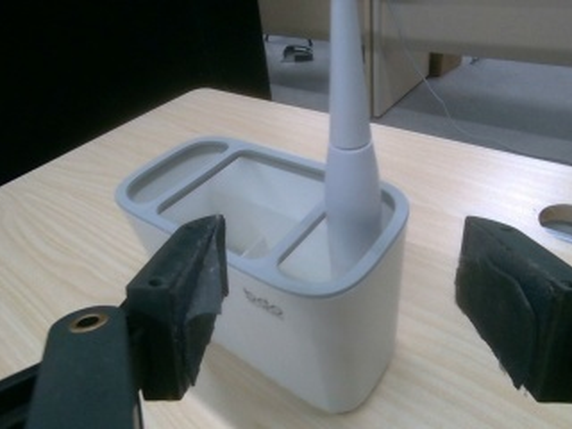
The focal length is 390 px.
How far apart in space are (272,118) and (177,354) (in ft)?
1.487

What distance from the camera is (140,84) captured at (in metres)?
1.051

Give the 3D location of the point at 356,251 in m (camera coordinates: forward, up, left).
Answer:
(0.165, -0.016, -0.030)

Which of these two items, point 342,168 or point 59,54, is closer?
point 342,168

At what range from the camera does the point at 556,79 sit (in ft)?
5.357

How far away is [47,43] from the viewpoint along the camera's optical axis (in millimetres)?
853

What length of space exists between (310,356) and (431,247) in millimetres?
165

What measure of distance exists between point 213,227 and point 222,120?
441 millimetres

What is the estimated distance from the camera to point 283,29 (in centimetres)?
161.4

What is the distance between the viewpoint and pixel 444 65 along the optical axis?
69.35 inches

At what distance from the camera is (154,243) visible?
203mm

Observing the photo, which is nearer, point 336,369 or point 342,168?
point 342,168

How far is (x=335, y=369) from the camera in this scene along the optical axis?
175mm

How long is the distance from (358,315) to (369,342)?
3.1 centimetres

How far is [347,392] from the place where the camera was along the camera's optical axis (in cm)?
19.4

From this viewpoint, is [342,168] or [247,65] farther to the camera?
[247,65]

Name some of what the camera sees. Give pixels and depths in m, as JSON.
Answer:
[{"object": "pale grey handle", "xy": [351, 152], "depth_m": 0.139}]

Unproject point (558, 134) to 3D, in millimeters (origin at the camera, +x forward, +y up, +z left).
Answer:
(1326, 284, -973)
